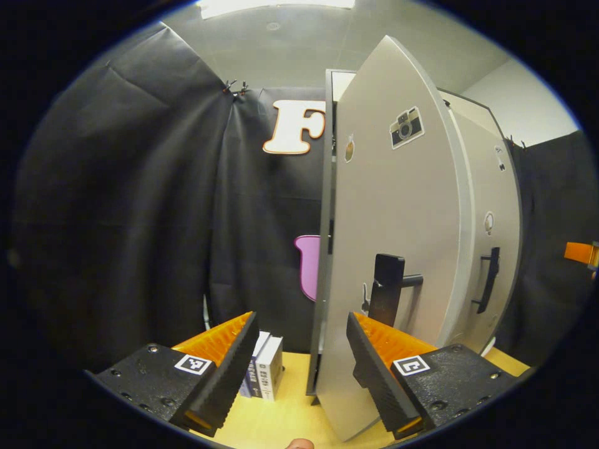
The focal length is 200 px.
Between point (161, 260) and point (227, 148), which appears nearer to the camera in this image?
point (161, 260)

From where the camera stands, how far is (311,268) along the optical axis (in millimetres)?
705

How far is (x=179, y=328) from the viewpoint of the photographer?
1.448 feet

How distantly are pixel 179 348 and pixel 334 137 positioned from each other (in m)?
0.418

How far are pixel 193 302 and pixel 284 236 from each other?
0.413 m

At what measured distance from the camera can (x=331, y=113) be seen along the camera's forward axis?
0.346 m

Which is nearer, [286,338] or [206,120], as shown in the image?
[206,120]

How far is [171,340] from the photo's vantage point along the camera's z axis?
39.2cm

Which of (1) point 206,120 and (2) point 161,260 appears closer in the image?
(2) point 161,260

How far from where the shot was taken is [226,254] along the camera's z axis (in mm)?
687

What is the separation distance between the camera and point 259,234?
716 millimetres

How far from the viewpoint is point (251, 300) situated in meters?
0.718

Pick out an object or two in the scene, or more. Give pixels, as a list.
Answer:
- table [287, 418]

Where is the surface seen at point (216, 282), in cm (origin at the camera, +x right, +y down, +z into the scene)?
(-30.9, 24.0, 66.2)

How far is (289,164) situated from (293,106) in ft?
1.005

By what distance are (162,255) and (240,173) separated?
44.3cm

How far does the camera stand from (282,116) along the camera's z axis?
69.4 cm

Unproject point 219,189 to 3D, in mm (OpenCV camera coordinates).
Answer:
(-295, -149, 686)
